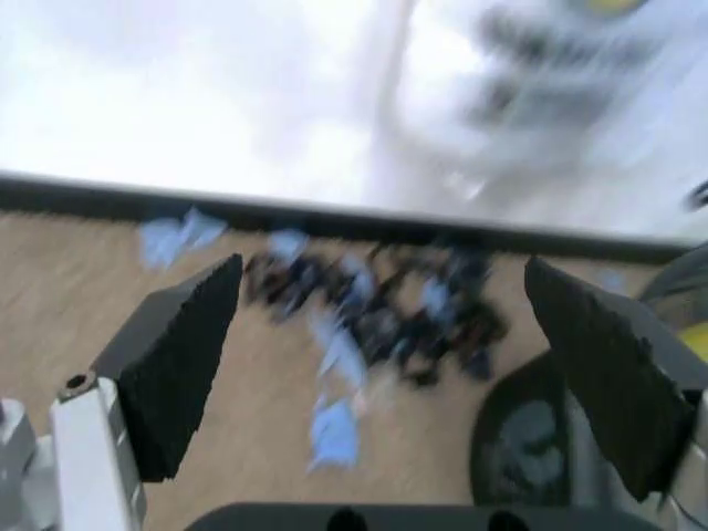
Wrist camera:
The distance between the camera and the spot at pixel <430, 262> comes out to 55.8 centimeters.
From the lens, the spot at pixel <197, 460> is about 38.6 centimeters away.
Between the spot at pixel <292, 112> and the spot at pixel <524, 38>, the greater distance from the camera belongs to the spot at pixel <292, 112>.
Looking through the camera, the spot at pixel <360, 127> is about 41.8 centimeters away.
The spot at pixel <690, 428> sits 6.8 centimeters from the camera.
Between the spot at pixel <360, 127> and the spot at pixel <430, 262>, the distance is 21.4 centimeters.
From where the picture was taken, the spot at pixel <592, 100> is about 34.1 centimeters away.
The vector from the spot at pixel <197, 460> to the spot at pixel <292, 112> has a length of 30.4 centimeters.
